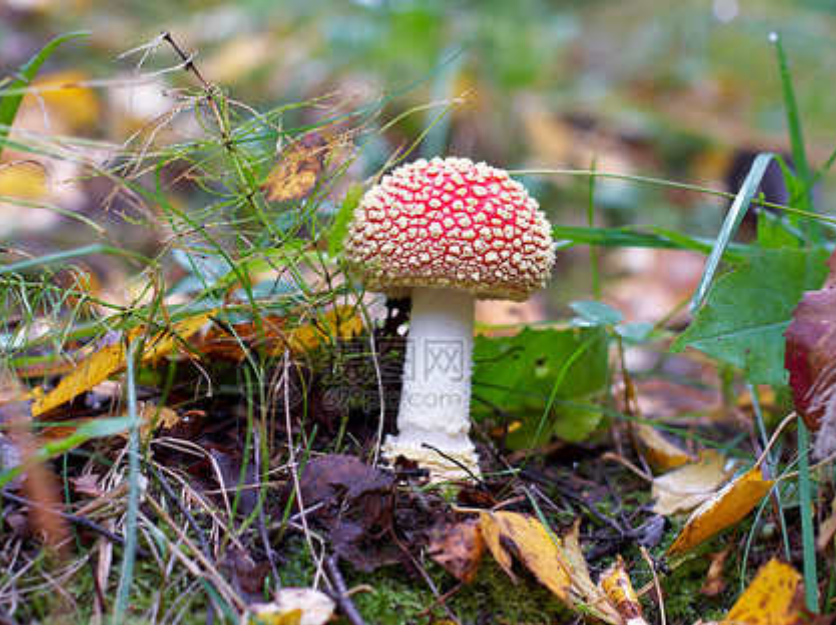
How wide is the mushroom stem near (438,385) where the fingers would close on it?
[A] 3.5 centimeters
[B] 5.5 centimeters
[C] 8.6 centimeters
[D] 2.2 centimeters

D

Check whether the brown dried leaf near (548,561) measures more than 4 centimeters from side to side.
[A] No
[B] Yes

A

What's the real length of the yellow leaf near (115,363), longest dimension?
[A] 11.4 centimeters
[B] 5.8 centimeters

B

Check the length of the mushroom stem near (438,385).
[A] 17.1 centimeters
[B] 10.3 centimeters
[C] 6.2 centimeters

C

